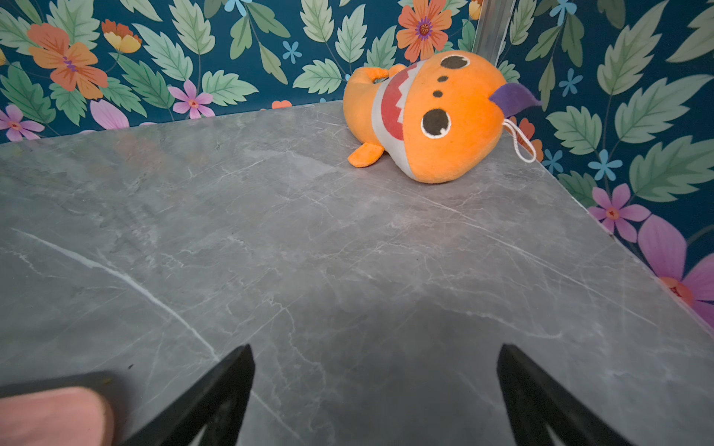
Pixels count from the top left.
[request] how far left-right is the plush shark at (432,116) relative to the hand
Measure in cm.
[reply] 5 cm to the right.
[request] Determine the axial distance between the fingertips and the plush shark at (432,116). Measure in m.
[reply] Approximately 0.16 m.
